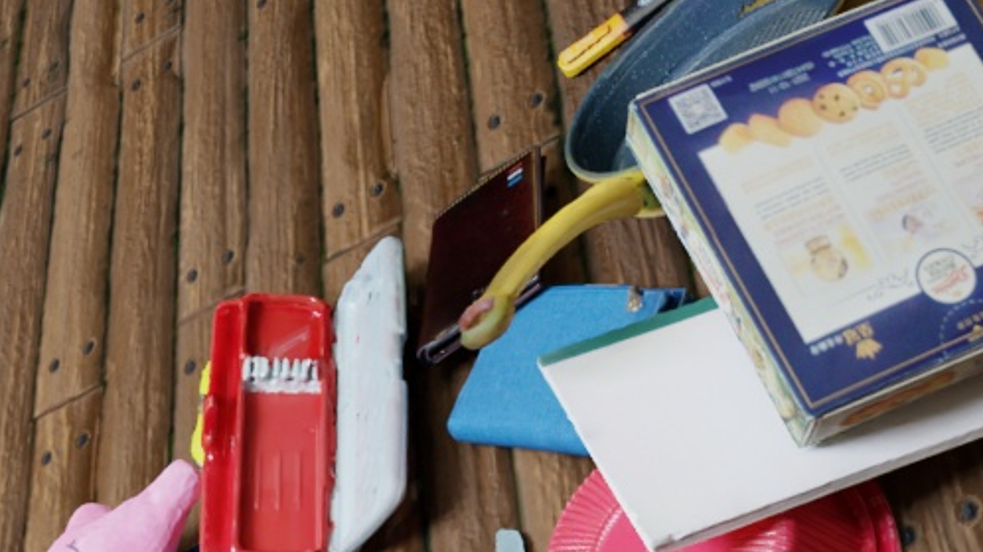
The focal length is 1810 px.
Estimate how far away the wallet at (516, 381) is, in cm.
99.6
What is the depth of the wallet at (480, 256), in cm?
107.3
